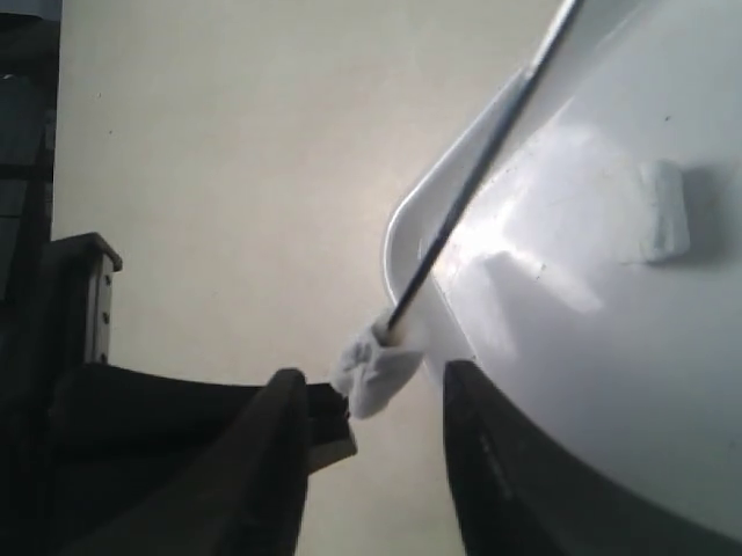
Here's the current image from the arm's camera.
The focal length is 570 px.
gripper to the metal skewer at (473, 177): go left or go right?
Right.

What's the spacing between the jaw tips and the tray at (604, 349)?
9.3 centimeters.

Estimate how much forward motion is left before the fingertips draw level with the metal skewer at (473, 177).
11.4 centimeters.

